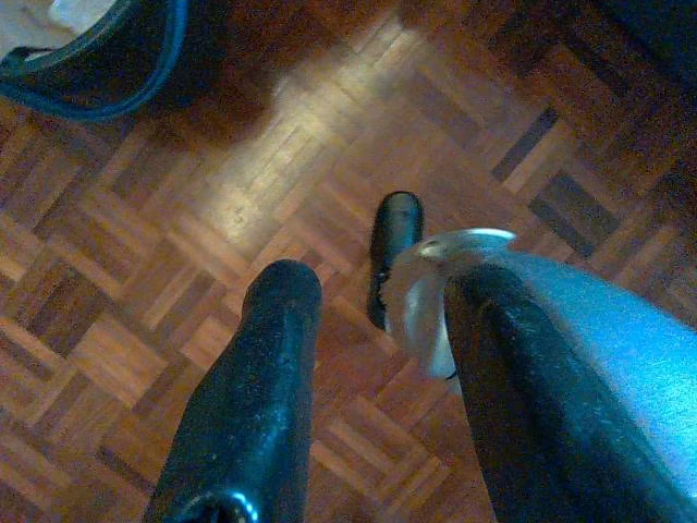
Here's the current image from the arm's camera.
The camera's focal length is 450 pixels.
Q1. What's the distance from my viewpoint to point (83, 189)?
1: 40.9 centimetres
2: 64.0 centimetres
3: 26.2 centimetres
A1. 2

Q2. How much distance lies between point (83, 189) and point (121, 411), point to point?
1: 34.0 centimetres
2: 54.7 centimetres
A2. 1

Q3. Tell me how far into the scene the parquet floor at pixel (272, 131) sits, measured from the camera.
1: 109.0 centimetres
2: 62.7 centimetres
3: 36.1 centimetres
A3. 2

